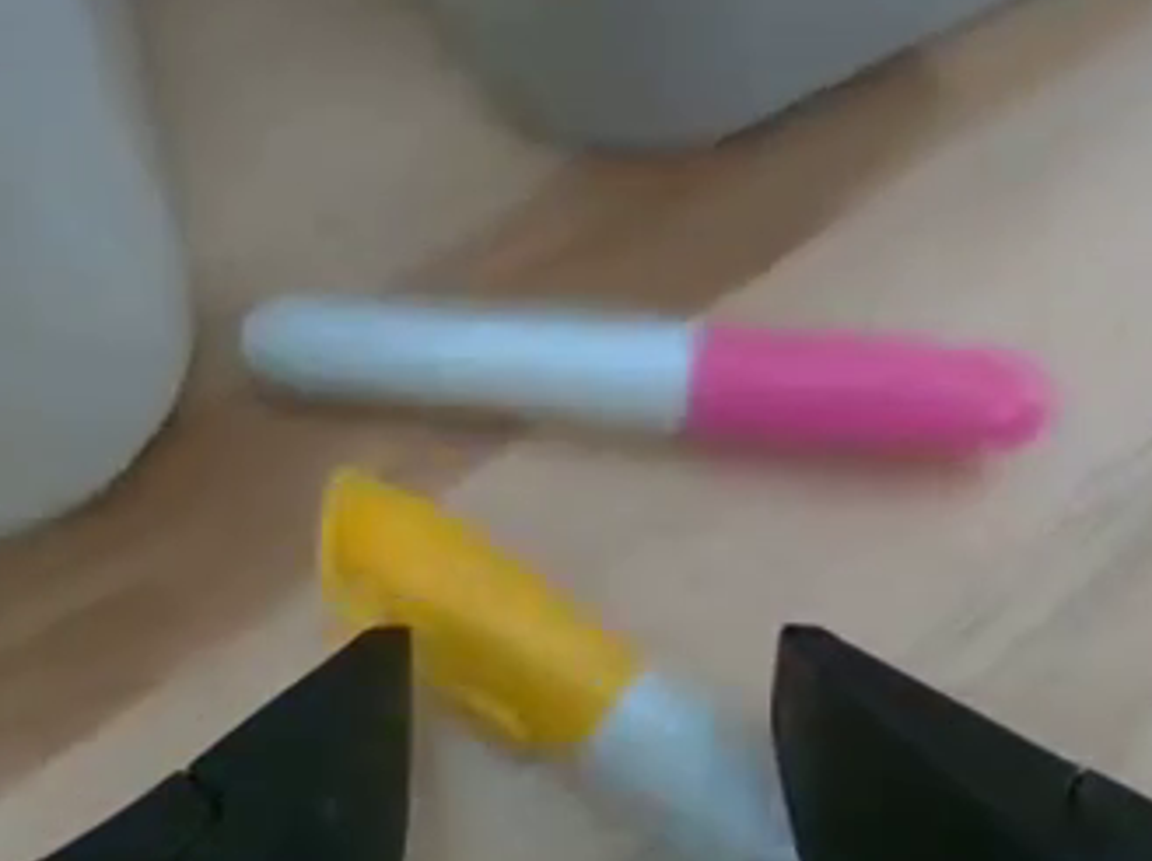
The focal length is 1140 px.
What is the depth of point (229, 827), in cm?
6.7
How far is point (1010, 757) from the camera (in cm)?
7.8
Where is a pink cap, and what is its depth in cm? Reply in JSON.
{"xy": [870, 390], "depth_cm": 12.5}
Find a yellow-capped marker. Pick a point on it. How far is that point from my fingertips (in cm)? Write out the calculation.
Where the fingertips would meet: pixel (603, 686), depth ≈ 11.0 cm
Yellow-capped marker: pixel (509, 645), depth ≈ 11.6 cm
Ahead = object depth − fingertip depth = 11.6 − 11.0 = 0.6 cm
Right of the fingertips ≈ -0.9 cm
Down from the fingertips ≈ -0.3 cm
Total distance = √(ahead² + right² + down²) = √(0.6² + (-0.9)² + (-0.3)²) = 1.1 cm
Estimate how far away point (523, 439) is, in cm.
13.4
